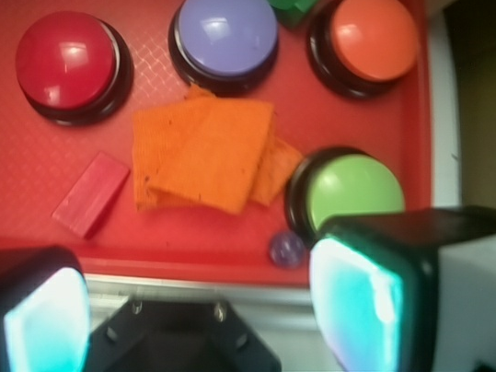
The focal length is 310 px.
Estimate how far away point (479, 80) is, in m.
0.241
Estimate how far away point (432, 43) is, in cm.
26.4
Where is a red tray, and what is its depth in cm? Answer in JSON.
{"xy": [2, 165], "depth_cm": 24.5}
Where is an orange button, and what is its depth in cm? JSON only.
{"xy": [374, 36], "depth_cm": 21.9}
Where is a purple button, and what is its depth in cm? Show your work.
Location: (227, 24)
Edge pixels: (184, 49), (270, 6)
Span in the image = sqrt((270 - 184)^2 + (49 - 6)^2) = 96 px
True span ≈ 7.3 cm
Distance from the camera = focal length * true span / span in the image = 310 * 7.3 / 96 = 23.6 cm
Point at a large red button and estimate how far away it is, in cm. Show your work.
Location: (65, 58)
Edge pixels: (16, 60), (115, 60)
Span in the image = 115 - 16 = 99 px
True span ≈ 7.3 cm
Distance from the camera = focal length * true span / span in the image = 310 * 7.3 / 99 = 22.9 cm
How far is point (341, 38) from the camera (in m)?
0.221
